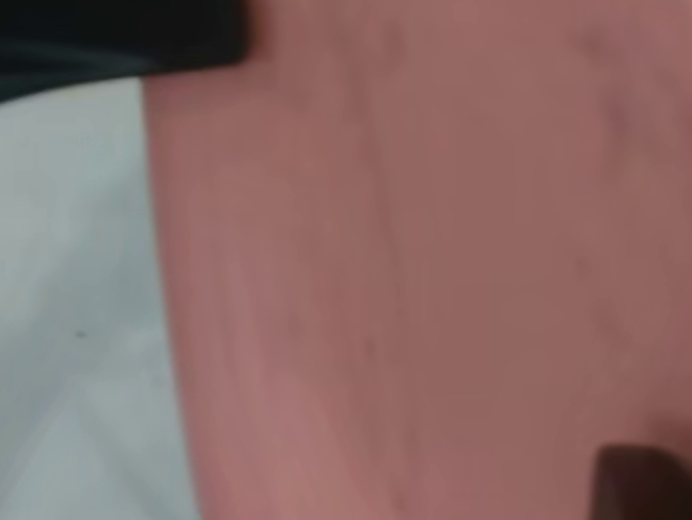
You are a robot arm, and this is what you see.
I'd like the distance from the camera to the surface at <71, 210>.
50.7 cm
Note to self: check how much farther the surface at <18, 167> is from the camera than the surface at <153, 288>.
7.6 cm
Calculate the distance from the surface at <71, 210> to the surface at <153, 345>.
8.7 cm
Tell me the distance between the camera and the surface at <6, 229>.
53.1 cm
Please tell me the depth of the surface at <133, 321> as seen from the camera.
46.5 cm
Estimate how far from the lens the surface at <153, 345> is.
45.5 cm
